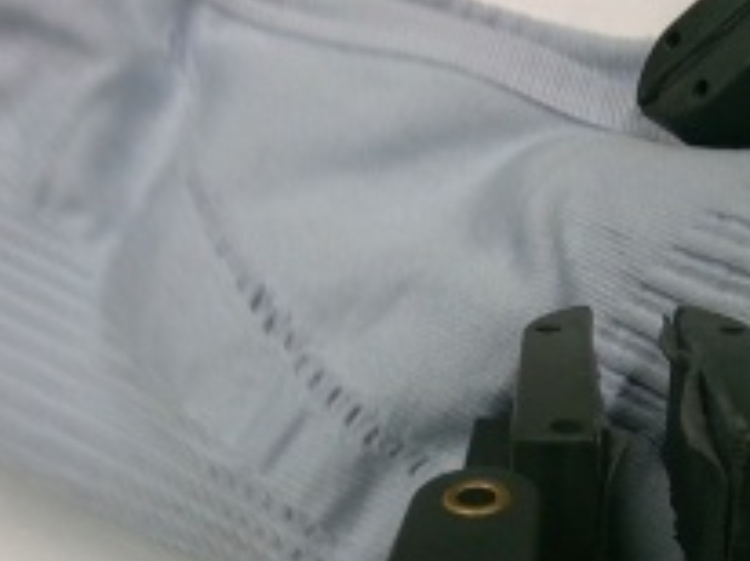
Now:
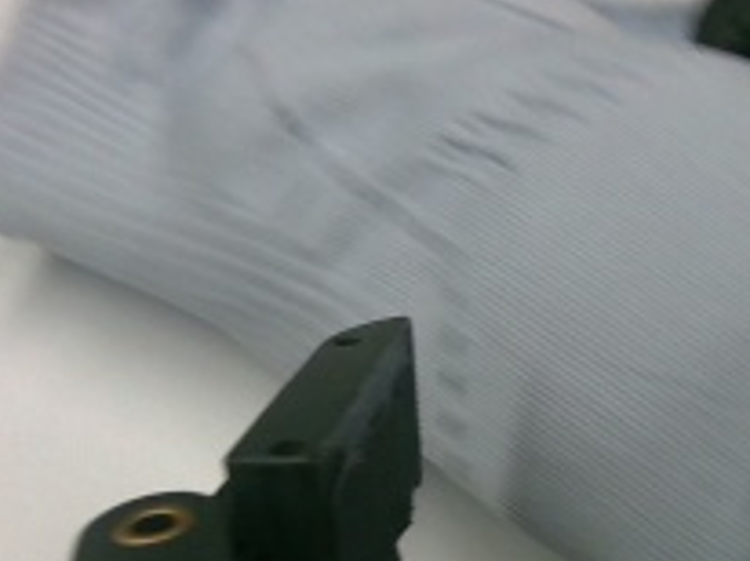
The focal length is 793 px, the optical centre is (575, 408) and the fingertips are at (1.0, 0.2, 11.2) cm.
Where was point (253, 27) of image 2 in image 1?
[196, 132]
